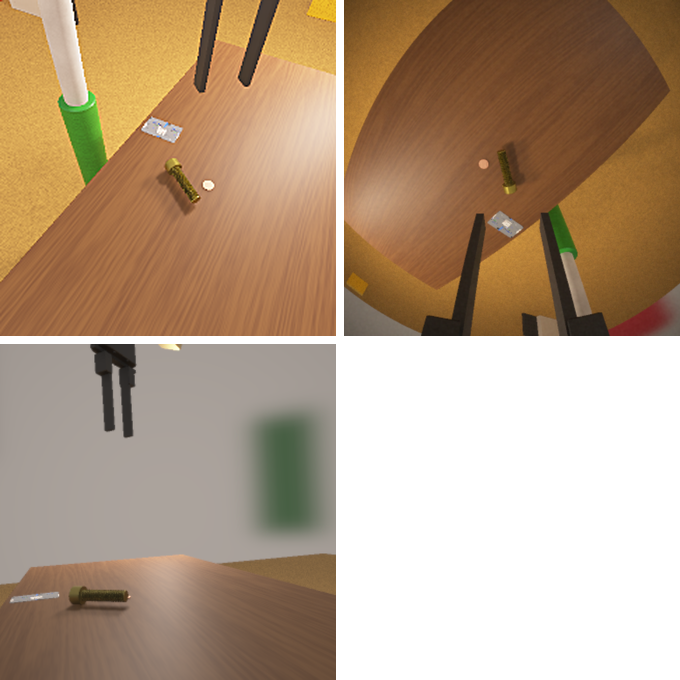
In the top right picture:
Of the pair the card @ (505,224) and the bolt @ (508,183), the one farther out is the card.
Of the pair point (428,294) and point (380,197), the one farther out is point (428,294).
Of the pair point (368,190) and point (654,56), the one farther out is point (654,56).
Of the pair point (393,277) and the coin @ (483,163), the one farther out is point (393,277).
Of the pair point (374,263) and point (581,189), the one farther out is point (374,263).
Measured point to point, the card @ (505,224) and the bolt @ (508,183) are 138 mm apart.
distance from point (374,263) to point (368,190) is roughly 1962 mm
